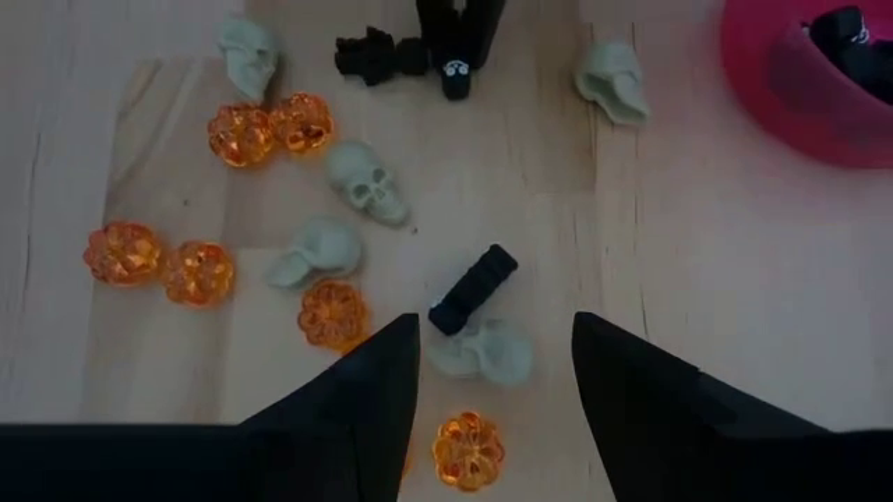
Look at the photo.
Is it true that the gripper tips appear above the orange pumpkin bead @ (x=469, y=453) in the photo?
Yes.

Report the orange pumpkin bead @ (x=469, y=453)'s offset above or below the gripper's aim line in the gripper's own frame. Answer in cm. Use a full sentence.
The up/down move of the end effector in its own frame that lines it up with the orange pumpkin bead @ (x=469, y=453) is 5.3 centimetres down.

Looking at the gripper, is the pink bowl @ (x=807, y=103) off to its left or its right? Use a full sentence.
To line up with the pink bowl @ (x=807, y=103), the gripper must shift right.

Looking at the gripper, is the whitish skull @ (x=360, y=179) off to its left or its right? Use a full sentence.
To line up with the whitish skull @ (x=360, y=179), the gripper must shift left.

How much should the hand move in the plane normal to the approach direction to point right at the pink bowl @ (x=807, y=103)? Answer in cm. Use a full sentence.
To center the pink bowl @ (x=807, y=103) on the tool axis, the gripper moves 10.7 centimetres right and 4.9 centimetres up.

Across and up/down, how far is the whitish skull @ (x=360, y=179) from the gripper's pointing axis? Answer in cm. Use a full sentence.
To center the whitish skull @ (x=360, y=179) on the tool axis, the gripper moves 4.2 centimetres left and 2.4 centimetres up.

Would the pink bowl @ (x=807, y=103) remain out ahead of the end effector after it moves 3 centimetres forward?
Yes

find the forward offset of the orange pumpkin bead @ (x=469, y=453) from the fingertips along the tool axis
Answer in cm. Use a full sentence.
In the pointing direction, the distance still to close between the jaws and the orange pumpkin bead @ (x=469, y=453) is 1.5 centimetres.

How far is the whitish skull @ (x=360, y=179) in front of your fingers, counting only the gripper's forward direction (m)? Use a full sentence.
The whitish skull @ (x=360, y=179) lies ahead of the gripper tips, along the gripper axis, by 0.058 metres.

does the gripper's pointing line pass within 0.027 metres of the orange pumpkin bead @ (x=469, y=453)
No

